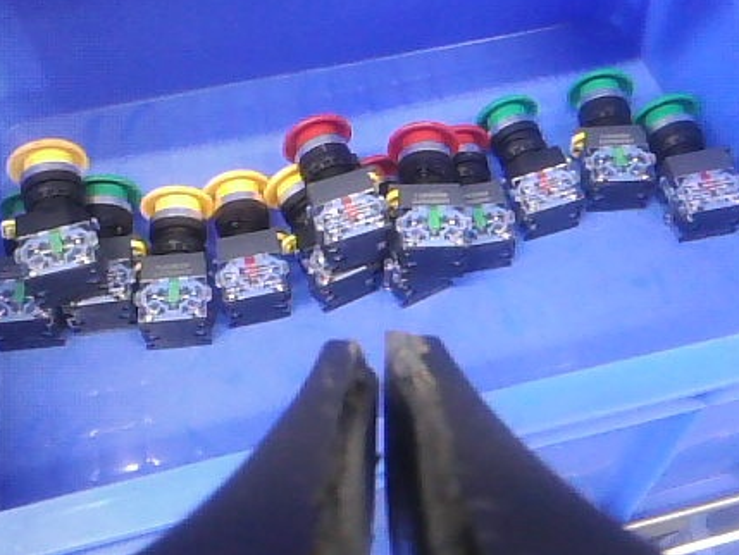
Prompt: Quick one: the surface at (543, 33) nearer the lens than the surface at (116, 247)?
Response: No.

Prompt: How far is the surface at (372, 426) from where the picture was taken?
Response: 11.9 cm.

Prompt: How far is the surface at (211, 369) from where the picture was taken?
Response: 42.7 cm.

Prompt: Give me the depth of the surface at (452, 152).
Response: 43.8 cm.

